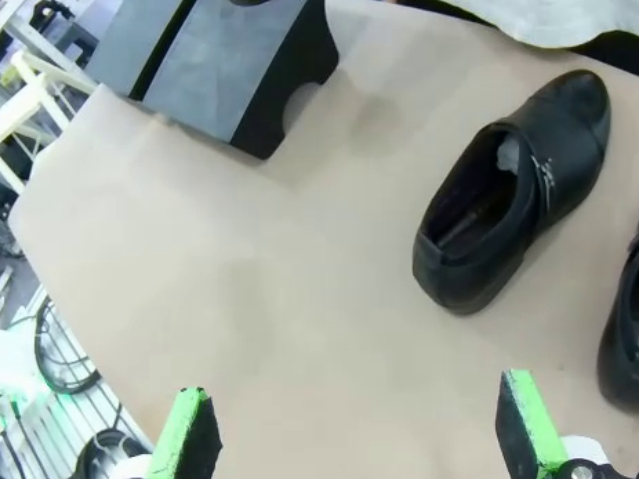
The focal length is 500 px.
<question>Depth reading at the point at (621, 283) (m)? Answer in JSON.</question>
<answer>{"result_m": 0.285}</answer>
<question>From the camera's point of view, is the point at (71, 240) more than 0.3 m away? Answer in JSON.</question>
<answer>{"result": true}</answer>
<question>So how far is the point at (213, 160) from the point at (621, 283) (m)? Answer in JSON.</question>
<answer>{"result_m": 0.489}</answer>
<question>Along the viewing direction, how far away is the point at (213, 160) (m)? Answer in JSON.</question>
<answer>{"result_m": 0.621}</answer>
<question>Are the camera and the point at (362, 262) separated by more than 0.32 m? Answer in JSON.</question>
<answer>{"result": true}</answer>
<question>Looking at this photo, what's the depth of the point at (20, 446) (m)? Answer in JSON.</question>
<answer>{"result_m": 0.742}</answer>
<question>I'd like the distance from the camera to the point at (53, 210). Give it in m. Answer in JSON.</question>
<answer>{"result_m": 0.758}</answer>
